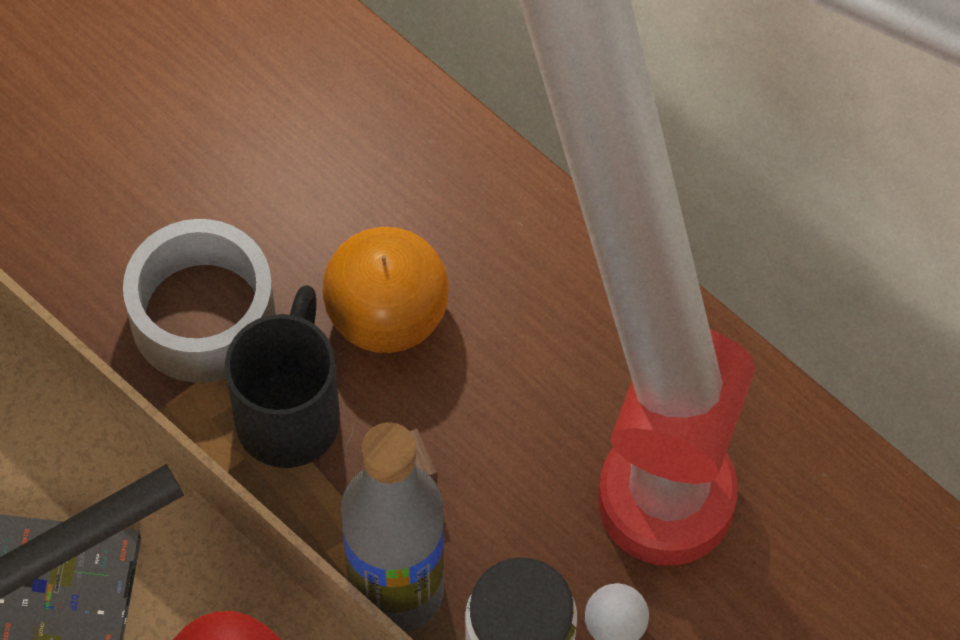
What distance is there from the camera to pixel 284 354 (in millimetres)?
1856

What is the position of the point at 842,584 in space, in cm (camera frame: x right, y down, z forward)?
(22.9, 16.7, 182.9)

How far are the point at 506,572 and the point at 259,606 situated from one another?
8.02 inches

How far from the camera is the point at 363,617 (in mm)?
1758

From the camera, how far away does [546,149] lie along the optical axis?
227.7 cm

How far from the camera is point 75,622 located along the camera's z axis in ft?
5.893

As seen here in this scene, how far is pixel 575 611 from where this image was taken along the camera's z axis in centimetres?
169.8

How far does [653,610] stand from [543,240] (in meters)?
0.269

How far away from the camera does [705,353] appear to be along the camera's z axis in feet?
5.334

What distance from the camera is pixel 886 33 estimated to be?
126.9 cm

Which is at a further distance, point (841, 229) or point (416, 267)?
point (841, 229)

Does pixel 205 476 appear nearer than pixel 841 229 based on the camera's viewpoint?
Yes

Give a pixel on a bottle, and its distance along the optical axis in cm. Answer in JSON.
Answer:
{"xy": [395, 530], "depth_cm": 167.0}

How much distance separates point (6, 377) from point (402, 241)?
0.901 ft

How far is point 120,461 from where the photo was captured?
1.858 m

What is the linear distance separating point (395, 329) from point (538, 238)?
14.2cm

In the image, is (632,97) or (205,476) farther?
(205,476)

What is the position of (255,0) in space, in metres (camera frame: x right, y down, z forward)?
(-0.156, -0.222, 2.009)
